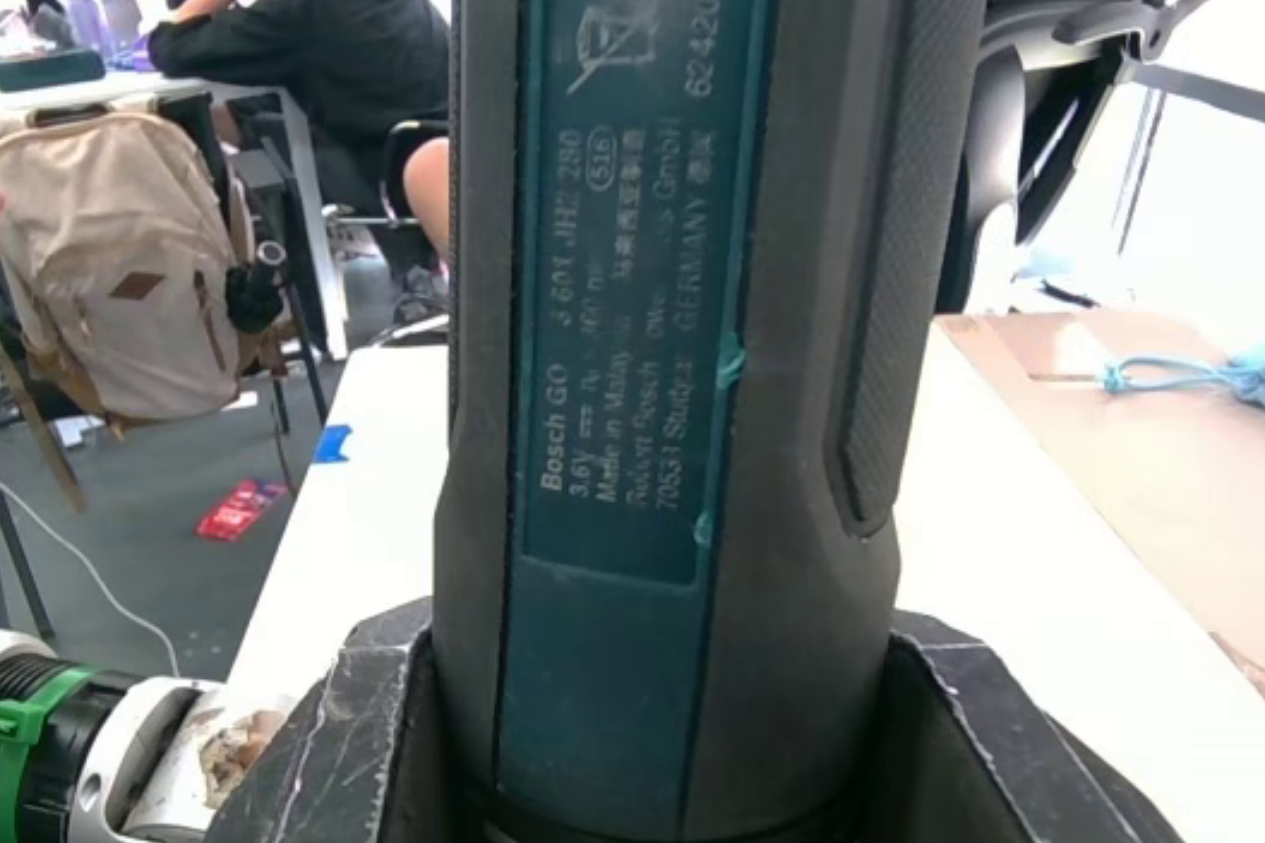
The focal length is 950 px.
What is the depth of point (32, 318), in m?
1.197
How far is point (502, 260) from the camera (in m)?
0.063
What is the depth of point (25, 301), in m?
1.182
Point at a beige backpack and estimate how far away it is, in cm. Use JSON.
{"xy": [114, 241], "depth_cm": 114.2}
